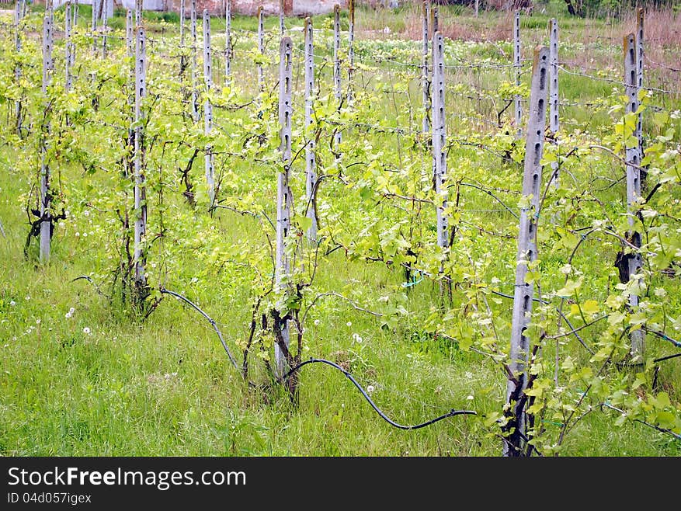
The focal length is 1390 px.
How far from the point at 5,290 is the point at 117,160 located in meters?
1.87

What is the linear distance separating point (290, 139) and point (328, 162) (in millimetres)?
7401

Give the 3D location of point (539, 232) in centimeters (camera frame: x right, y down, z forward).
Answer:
(99, -11, 694)

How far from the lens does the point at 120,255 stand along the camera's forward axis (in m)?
11.6

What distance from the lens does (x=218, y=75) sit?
3716 cm

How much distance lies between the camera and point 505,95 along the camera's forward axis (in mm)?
17359

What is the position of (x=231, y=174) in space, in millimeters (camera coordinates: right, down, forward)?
(-808, -603, 10336)

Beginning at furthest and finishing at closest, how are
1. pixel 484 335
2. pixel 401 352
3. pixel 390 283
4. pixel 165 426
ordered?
pixel 390 283 > pixel 401 352 > pixel 165 426 > pixel 484 335

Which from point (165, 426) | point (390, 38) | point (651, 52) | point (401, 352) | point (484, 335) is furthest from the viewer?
point (390, 38)

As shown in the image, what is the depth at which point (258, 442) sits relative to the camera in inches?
310

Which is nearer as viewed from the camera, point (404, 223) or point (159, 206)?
point (404, 223)

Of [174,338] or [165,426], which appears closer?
[165,426]

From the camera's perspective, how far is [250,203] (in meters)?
8.51

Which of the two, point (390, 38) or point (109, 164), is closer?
point (109, 164)

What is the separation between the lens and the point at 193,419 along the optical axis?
27.9ft

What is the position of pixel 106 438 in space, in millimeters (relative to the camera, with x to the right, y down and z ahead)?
(-1373, 1074, 8164)

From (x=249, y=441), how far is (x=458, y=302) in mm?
4543

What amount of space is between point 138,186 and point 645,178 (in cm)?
790

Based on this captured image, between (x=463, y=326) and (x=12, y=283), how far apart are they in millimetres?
6855

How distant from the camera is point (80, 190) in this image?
17235mm

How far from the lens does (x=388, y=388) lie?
9430 mm

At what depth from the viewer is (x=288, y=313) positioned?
344 inches

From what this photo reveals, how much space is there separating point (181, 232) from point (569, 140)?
18.8ft
